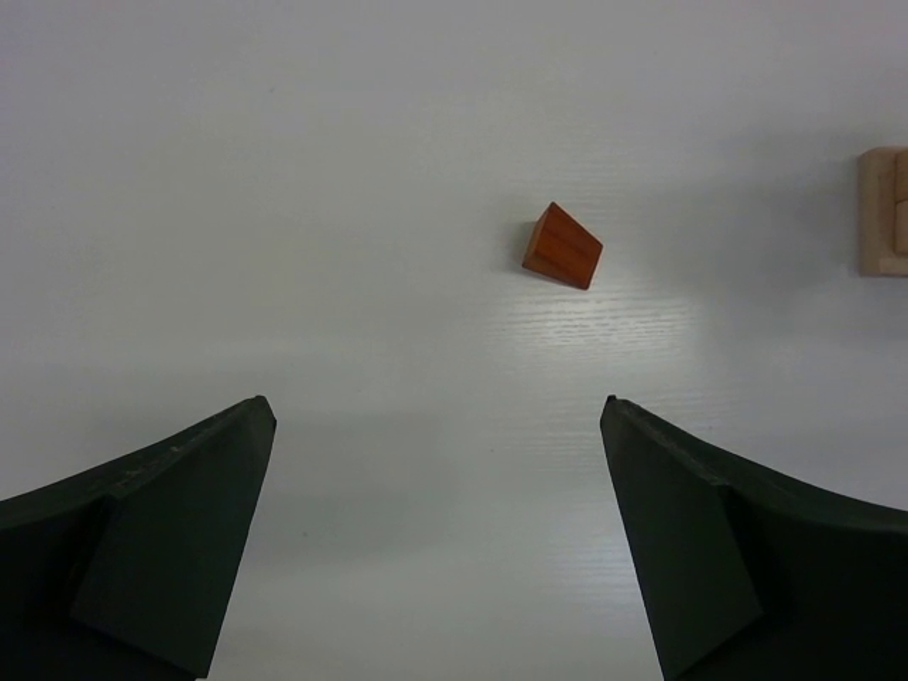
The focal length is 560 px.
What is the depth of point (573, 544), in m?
0.32
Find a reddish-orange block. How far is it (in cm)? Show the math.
Location: (562, 251)
Endpoints: (554, 279), (575, 220)
Size in pixels = sqrt((575 - 554)^2 + (279 - 220)^2) = 63 px
Real size ≈ 3.4 cm
Depth = focal length * real size / size in pixels = 560 * 3.4 / 63 = 30.2 cm
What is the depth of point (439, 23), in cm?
32.9
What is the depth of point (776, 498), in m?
0.08
